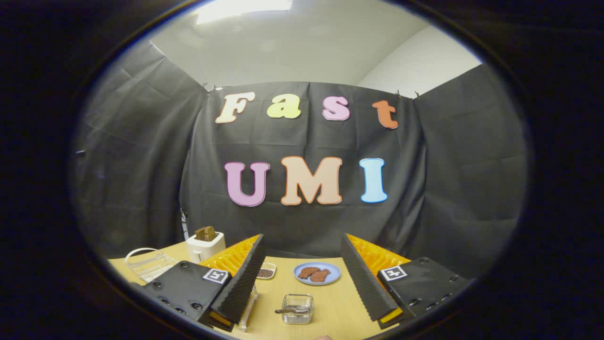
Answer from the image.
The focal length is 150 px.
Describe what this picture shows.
A gripper with two jaws reaches over a wooden table holding a white toaster, a blue plate of brown food and a clear container, with colorful letters spelling "Fast UMI" on a black curtain behind.

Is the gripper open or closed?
The gripper is open.

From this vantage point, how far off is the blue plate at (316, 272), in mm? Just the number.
566

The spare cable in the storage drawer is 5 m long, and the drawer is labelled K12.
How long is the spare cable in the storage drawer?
5 m

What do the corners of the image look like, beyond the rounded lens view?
The corners are dark, almost black.

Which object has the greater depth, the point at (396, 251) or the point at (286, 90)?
point at (286, 90)

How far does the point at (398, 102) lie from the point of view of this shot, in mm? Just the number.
985

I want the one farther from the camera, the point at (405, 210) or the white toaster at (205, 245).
point at (405, 210)

